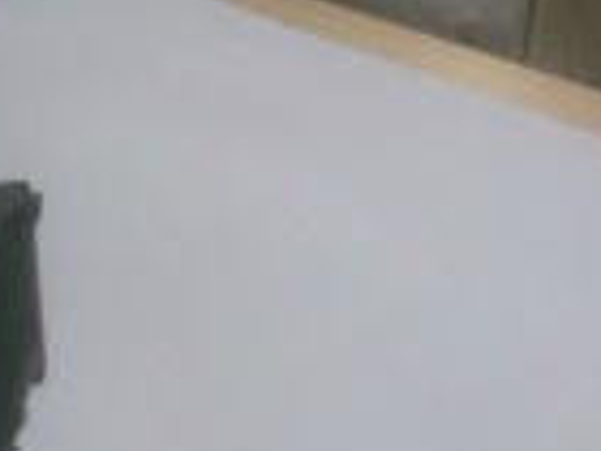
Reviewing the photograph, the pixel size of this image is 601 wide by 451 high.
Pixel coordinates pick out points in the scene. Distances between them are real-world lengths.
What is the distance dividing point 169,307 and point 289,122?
0.519 feet

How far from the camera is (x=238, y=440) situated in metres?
0.288

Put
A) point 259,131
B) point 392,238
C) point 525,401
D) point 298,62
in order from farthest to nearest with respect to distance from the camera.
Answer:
point 298,62 > point 259,131 > point 392,238 > point 525,401

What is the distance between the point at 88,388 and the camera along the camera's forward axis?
306 mm

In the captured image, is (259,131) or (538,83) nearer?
(259,131)

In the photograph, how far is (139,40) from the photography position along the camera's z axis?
1.826 ft

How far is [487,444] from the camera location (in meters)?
0.289

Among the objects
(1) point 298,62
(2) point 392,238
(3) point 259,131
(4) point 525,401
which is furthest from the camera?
(1) point 298,62

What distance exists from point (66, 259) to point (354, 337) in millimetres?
119

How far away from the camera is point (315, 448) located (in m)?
0.286

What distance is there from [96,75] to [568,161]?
0.255 m

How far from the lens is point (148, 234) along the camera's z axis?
0.383 metres

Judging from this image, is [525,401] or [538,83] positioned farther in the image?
[538,83]

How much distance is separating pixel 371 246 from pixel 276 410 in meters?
0.101

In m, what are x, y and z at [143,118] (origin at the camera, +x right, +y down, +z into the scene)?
(-0.079, -0.054, 0.470)

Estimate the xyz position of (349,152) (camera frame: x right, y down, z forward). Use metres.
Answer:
(0.024, -0.035, 0.447)

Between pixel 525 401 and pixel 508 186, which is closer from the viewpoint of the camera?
pixel 525 401

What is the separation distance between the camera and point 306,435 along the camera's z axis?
29.0 cm

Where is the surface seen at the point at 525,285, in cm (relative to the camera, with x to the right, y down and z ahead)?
(8.6, 2.3, 35.9)

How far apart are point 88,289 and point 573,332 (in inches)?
7.00

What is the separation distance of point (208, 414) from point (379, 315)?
7.7cm

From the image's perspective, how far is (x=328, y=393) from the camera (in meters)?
0.306

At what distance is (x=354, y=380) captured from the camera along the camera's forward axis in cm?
31.2
